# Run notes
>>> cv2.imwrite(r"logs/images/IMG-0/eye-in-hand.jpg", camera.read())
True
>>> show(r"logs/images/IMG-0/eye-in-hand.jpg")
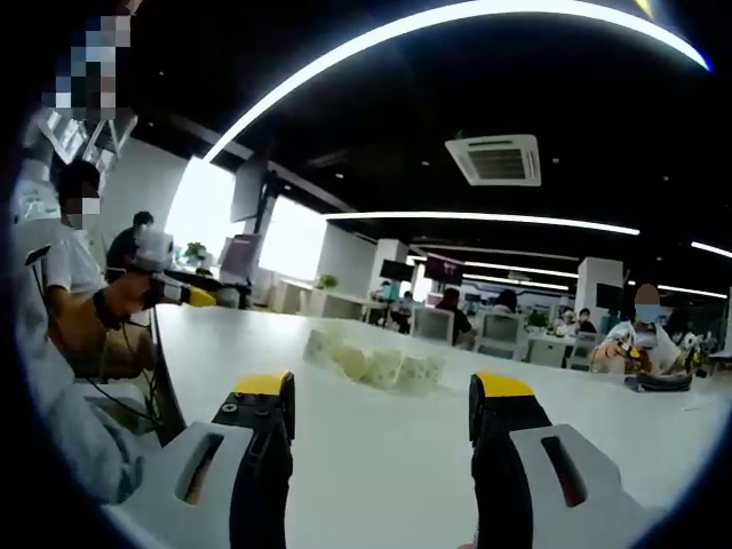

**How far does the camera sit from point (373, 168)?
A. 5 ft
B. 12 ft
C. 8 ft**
B

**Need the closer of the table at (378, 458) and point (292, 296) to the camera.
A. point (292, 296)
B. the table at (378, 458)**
B

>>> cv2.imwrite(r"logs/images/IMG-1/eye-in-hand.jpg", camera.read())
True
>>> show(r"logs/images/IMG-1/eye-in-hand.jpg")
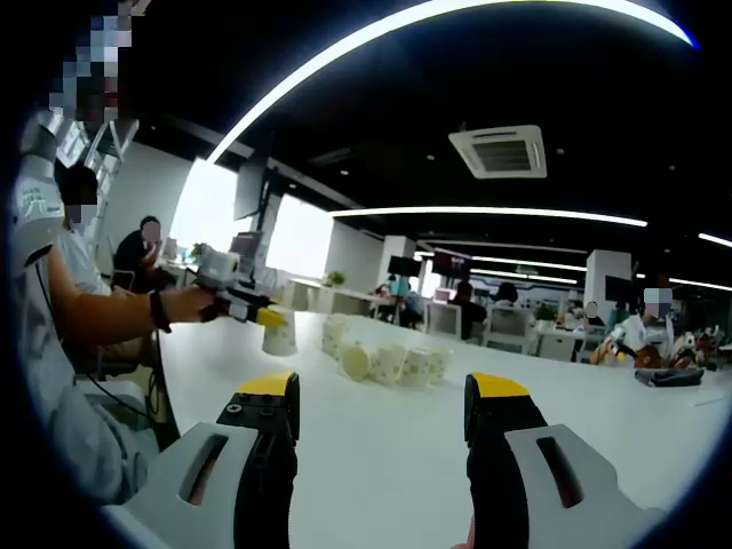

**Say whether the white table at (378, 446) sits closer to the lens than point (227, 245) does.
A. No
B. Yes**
B

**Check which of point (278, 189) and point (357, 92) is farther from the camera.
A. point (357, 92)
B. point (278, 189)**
B

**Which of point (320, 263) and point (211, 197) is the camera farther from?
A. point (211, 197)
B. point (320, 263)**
B

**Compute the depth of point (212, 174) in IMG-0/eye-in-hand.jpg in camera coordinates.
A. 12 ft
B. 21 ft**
A

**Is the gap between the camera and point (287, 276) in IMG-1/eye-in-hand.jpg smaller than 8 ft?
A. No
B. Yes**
A

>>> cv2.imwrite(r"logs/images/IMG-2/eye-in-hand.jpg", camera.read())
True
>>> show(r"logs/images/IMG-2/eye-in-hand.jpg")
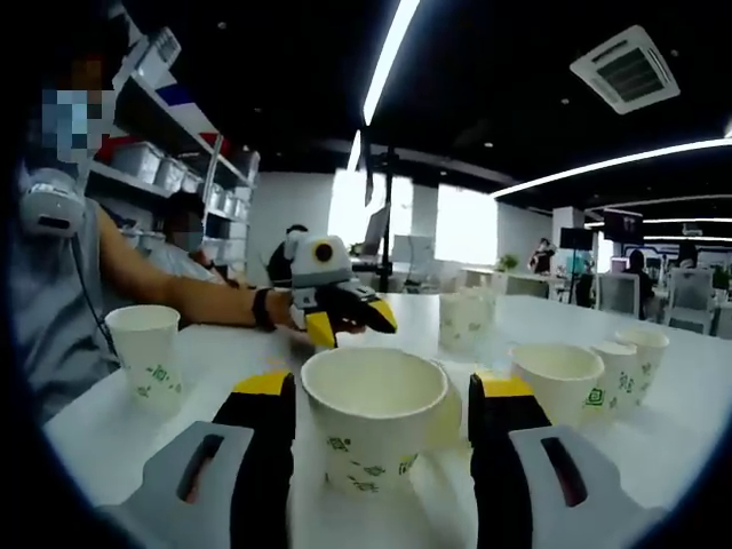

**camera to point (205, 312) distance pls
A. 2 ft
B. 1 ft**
B

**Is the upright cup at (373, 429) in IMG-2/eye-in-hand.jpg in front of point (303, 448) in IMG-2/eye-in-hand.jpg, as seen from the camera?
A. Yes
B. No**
A

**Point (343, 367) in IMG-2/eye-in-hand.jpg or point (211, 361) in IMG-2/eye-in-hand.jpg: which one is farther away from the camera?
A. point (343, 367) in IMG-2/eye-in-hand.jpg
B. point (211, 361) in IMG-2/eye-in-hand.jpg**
B

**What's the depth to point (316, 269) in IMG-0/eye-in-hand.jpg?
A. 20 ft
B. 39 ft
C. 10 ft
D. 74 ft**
A

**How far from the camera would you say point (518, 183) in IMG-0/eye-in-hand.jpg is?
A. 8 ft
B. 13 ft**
A

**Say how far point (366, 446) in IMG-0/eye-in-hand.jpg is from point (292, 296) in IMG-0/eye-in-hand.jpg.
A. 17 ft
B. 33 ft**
A

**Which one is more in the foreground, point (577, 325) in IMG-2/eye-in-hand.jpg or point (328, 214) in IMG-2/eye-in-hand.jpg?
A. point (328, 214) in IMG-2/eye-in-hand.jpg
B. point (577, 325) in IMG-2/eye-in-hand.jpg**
B

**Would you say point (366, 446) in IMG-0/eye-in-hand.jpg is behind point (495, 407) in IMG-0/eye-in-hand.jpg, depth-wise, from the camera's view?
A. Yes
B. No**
A

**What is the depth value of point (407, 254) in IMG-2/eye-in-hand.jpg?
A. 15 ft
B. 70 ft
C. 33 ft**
A

